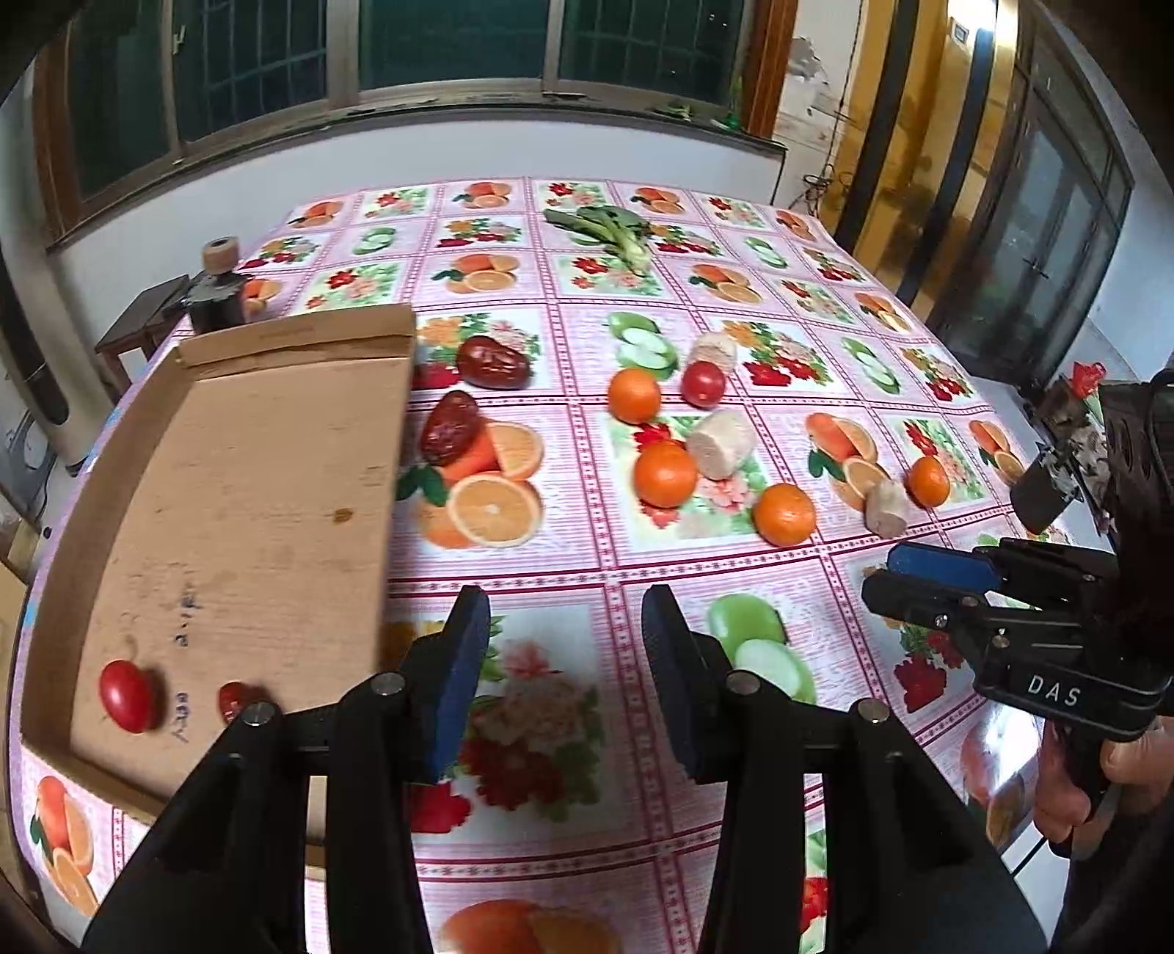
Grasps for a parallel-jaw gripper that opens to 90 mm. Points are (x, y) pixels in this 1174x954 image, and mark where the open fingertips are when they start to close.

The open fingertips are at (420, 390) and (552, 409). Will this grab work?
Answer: No

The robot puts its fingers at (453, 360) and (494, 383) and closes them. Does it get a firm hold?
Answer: No

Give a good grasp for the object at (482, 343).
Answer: [[439, 366], [547, 379]]

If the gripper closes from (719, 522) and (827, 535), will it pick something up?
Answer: Yes

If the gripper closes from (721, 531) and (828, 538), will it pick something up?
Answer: Yes

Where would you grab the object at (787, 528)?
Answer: [[737, 495], [814, 559]]

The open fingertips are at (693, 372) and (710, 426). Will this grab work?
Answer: Yes

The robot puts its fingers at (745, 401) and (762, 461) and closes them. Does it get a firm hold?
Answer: No

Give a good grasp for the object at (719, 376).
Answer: [[659, 390], [737, 404]]

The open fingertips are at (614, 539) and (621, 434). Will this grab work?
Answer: No

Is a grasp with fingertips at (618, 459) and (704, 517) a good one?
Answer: Yes

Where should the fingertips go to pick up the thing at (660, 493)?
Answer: [[642, 435], [685, 546]]

